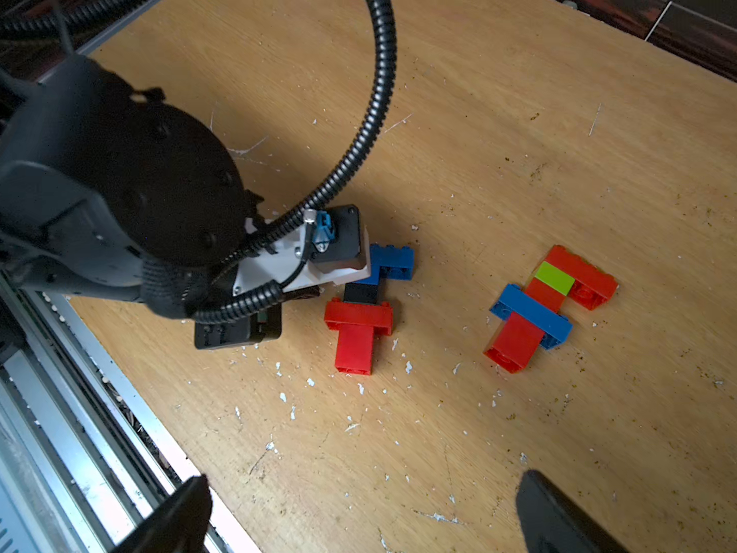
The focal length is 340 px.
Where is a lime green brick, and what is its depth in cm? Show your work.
Pixel: (549, 274)
Opposite edges: (539, 268), (570, 287)
Apparent size = sqrt((570 - 539)**2 + (287 - 268)**2) = 36 px
True size ~ 3.1 cm
Distance from the camera = focal length * true size / apparent size = 340 * 3.1 / 36 = 29.3 cm
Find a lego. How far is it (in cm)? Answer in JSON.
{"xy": [593, 289], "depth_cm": 30.7}
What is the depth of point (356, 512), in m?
0.294
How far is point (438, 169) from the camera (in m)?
0.395
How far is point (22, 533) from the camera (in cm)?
30.5
